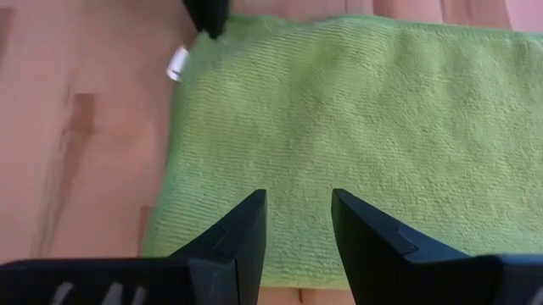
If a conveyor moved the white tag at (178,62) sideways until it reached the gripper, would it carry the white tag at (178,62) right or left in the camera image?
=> right
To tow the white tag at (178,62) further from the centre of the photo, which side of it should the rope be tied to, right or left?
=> left
